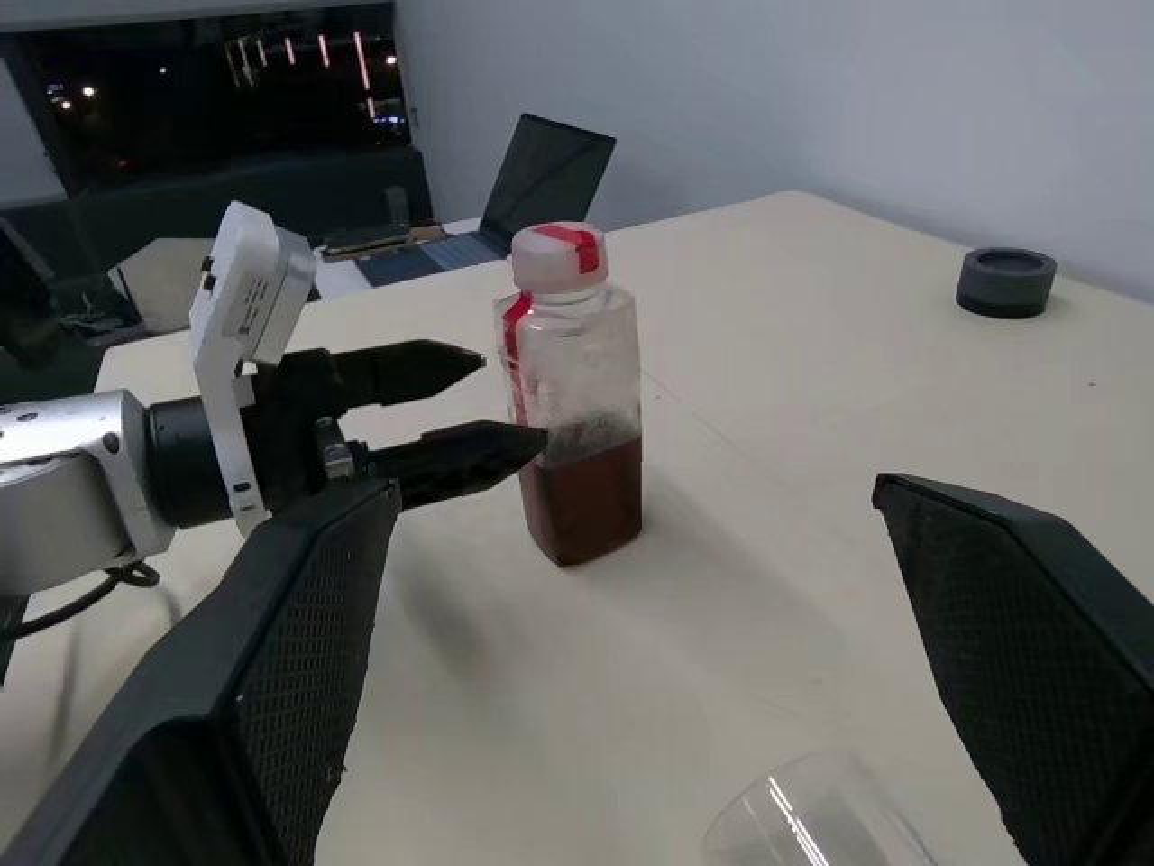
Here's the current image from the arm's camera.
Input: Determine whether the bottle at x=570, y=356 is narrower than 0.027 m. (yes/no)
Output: no
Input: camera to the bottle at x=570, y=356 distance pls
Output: Around 0.279 m.
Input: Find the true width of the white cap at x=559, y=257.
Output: It's about 0.036 m across.
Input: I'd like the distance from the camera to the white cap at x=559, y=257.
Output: I'd estimate 0.260 m.
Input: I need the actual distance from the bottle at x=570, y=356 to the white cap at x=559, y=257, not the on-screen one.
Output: Looks like 0.039 m.
